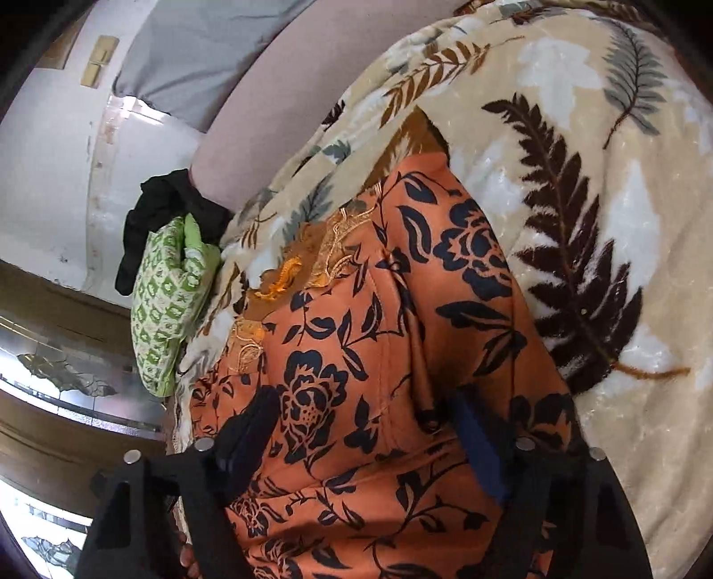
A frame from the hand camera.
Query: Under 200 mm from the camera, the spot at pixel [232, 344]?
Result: Nope
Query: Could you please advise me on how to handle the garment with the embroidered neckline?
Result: Grip it gently, avoiding the embroidery.
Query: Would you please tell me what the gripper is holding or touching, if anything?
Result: It seems to be touching the orange fabric.
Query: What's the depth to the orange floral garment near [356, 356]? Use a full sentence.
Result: The camera depth at the orange floral garment near [356, 356] is 146 mm.
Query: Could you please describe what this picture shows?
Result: A wrist or hand-held camera looks down past dark gripper fingers at a patterned garment lying on a leaf-print blanket, with pillows and other folded fabrics nearby.
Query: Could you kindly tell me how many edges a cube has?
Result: Twelve edges.
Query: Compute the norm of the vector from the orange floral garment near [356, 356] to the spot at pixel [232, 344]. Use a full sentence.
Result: Going straight from the orange floral garment near [356, 356] to the spot at pixel [232, 344] covers 240 mm.
